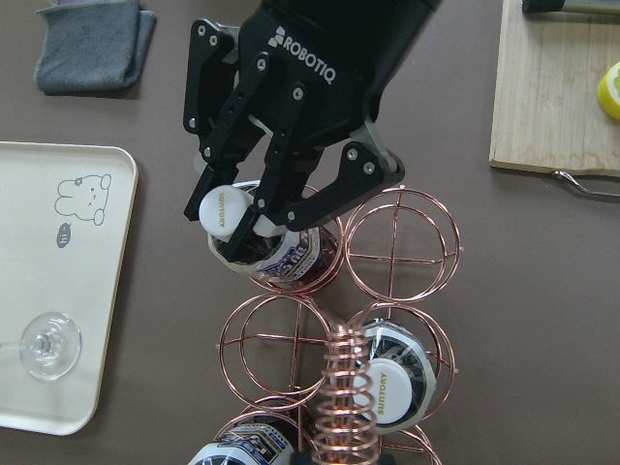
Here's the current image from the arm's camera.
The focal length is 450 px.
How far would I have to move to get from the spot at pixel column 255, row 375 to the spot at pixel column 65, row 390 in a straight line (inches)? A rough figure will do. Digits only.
8

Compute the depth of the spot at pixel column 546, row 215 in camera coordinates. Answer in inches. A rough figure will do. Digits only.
18

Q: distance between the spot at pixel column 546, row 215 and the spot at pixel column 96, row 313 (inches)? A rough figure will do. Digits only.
19

